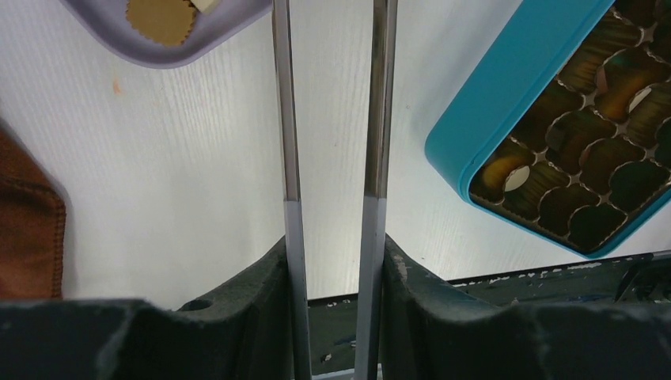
To be horizontally centred in the wrist-camera photo, does the brown cloth located at (31, 203) need to move right or left?
right
Would translating the lilac tray located at (173, 58) in the image's +x direction increase its horizontal distance from the gripper?
nope
Which way does the brown cloth located at (31, 203) have to go in the picture to reach the lilac tray located at (173, 58)? Up or down?
up
